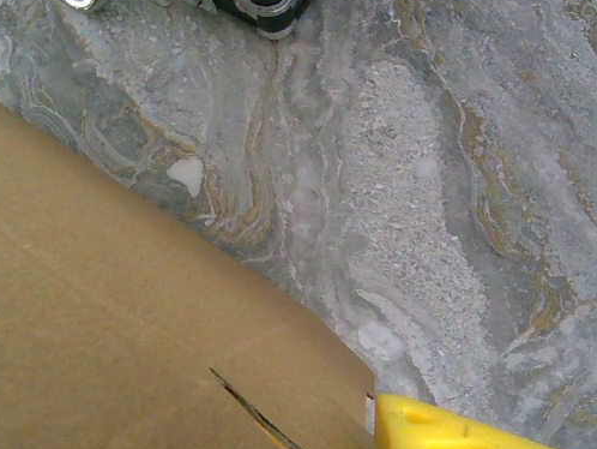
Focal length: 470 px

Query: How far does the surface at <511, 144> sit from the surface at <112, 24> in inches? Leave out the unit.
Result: 9.2
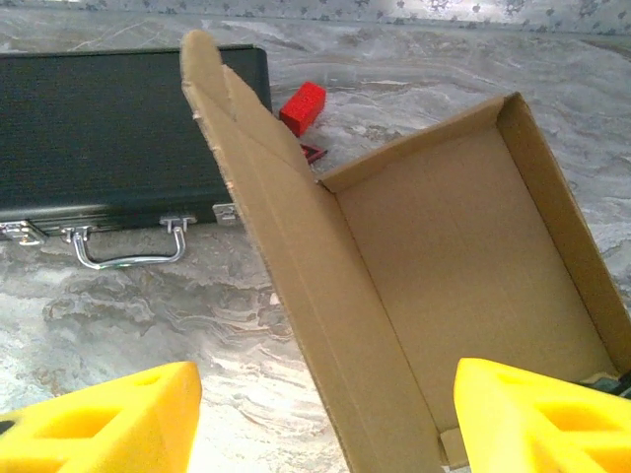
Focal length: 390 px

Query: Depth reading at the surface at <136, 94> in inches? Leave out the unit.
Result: 15.8
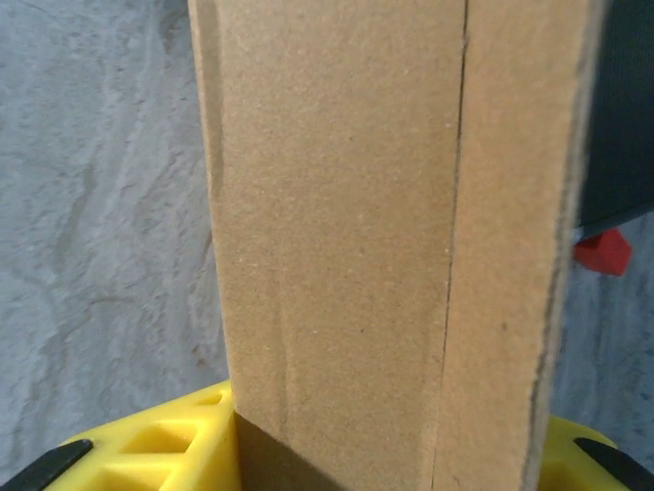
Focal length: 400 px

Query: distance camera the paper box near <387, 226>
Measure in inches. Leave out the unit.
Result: 2.2
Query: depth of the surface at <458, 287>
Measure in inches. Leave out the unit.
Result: 2.1
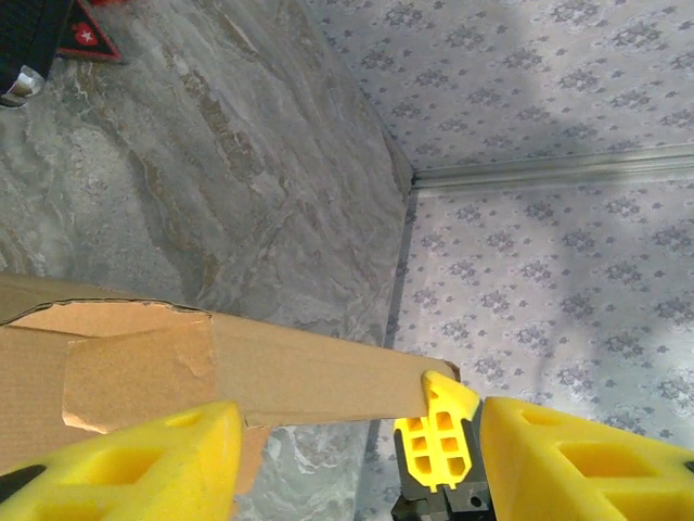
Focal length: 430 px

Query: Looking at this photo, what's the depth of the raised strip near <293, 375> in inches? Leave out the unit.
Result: 6.3
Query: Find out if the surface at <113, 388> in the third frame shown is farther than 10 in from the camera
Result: no
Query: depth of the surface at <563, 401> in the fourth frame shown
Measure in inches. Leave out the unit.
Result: 25.5
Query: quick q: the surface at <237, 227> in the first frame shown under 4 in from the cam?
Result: no
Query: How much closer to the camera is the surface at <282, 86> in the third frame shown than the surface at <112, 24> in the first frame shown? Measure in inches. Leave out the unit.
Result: 8.7
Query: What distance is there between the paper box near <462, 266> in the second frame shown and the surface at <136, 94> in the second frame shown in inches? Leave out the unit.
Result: 14.3
